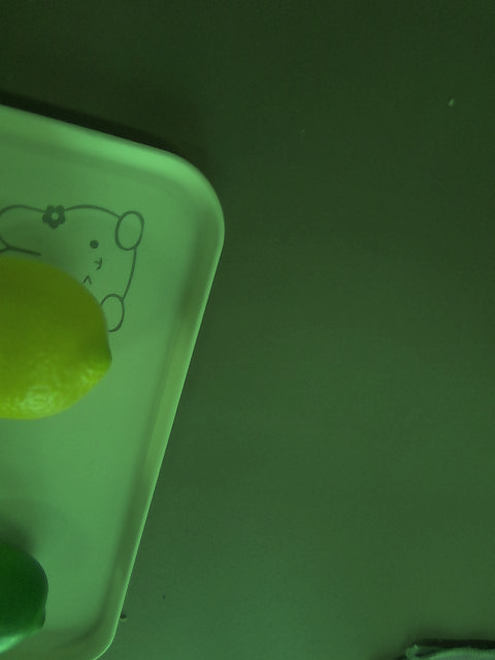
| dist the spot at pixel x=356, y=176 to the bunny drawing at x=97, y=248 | 13.0 centimetres |
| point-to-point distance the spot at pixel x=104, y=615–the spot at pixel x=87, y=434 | 12.6 centimetres |
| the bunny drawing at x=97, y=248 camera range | 22.7 centimetres |
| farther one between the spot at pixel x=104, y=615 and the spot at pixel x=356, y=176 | The spot at pixel x=104, y=615 |
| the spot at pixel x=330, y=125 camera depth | 22.6 centimetres |
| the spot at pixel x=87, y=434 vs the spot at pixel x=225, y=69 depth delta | 4.5 centimetres |
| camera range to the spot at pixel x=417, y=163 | 23.7 centimetres |
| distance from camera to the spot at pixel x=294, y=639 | 33.1 centimetres |
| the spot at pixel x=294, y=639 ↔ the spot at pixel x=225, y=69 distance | 35.3 centimetres |
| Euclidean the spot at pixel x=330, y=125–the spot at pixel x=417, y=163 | 4.8 centimetres |
